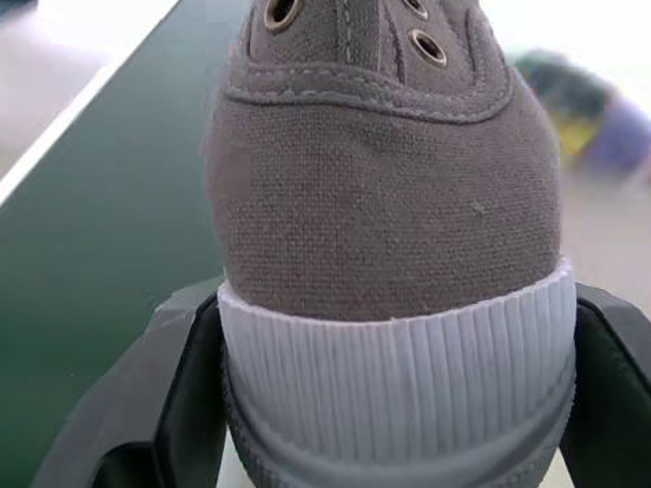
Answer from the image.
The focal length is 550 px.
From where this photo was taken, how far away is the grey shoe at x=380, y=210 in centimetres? 6.9 cm
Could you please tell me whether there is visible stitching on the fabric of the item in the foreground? Yes, there is visible stitching on the fabric.
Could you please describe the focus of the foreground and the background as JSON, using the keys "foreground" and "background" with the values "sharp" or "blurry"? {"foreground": "sharp", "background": "blurry"}
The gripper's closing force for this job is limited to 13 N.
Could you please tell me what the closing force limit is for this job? The closing force limit for this job is 13 N.
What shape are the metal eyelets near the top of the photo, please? Round rings
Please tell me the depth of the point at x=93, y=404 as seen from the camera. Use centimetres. 6.6 cm
